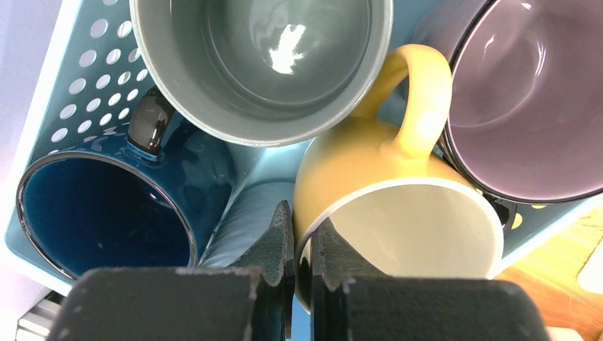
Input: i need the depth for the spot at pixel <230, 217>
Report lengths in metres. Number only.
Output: 0.194
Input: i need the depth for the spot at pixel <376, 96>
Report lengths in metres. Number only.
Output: 0.139
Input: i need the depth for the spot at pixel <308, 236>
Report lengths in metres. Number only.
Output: 0.101
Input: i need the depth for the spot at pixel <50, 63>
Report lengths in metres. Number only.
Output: 0.121
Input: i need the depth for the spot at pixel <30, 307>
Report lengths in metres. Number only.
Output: 0.328
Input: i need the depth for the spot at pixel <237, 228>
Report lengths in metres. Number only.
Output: 0.178
